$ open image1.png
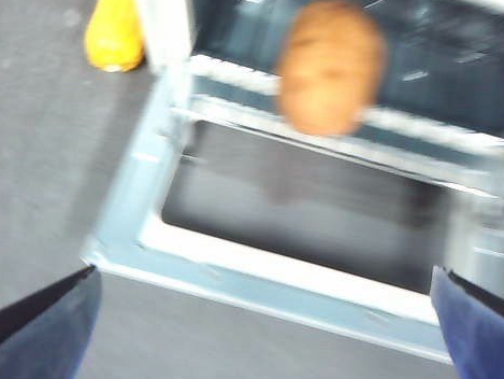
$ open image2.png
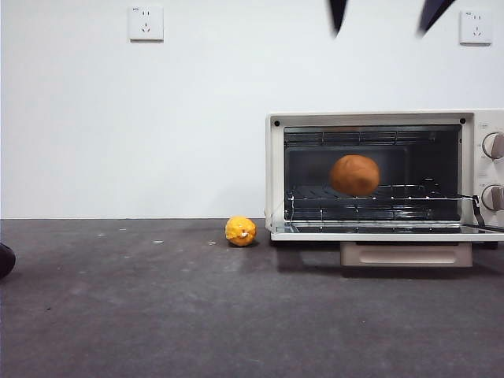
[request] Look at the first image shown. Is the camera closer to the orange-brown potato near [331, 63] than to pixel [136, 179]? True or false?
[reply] true
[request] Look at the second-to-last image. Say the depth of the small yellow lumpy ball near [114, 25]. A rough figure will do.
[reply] about 376 mm
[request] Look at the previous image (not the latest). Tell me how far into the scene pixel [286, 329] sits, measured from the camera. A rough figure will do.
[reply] about 368 mm
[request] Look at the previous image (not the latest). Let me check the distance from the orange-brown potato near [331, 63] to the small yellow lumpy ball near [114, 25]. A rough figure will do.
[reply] about 189 mm
